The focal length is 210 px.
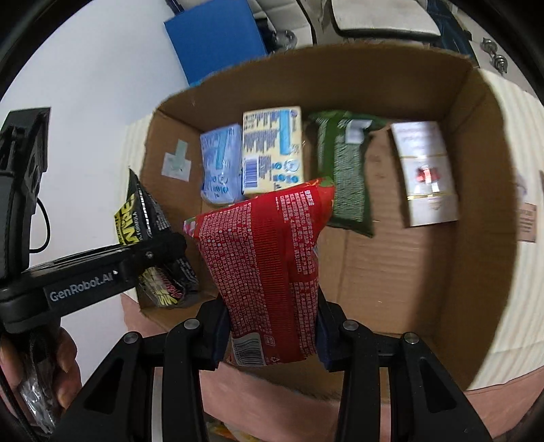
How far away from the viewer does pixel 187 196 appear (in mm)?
224

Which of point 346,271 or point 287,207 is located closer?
point 287,207

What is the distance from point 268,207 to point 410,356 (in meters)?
0.074

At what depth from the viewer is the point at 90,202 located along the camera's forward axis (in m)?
0.320

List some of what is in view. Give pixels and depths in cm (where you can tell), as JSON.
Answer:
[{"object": "red pack", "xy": [269, 265], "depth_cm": 7.7}, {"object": "black pack", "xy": [143, 217], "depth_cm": 13.6}, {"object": "box", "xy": [483, 210]}]

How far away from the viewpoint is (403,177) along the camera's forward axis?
155 millimetres

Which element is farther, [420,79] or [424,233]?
[424,233]

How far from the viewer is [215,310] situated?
8.2cm

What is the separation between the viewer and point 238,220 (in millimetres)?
76

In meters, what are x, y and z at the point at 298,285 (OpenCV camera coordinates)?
(0.010, 0.021, 0.079)

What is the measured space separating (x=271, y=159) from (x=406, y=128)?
0.409 ft

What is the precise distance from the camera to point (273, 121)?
165 millimetres

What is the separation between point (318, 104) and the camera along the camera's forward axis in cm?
14.9

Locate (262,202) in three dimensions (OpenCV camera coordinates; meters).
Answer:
(-0.003, -0.010, 0.076)

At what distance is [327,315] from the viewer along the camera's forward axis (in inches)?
3.19

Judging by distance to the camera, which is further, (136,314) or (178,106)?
(136,314)

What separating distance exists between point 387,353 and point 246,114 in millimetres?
201

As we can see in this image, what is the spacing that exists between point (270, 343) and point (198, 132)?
230mm
